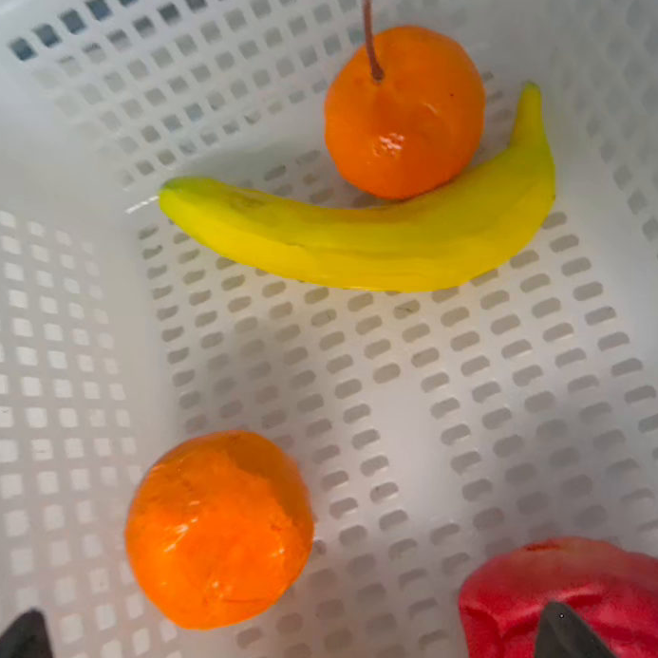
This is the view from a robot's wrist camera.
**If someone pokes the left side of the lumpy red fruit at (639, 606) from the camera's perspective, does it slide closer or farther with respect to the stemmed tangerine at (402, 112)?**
farther

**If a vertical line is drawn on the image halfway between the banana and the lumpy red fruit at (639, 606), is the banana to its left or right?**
left

